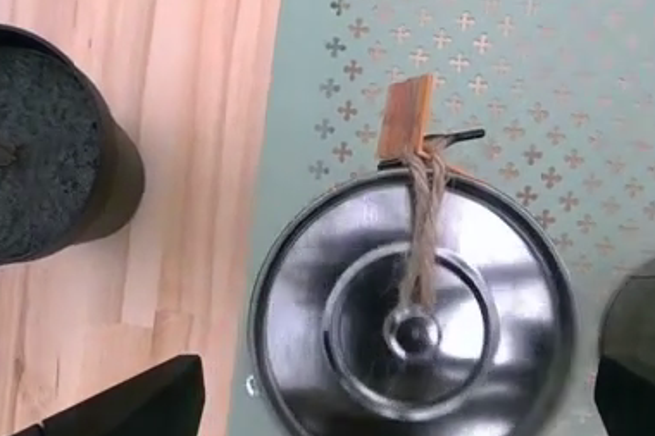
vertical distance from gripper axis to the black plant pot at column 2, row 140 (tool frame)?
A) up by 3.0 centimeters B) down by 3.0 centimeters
A) up by 3.0 centimeters
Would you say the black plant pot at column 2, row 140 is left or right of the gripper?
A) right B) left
B) left
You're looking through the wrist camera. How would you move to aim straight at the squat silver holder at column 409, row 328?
right by 0.2 centimeters and up by 0.3 centimeters
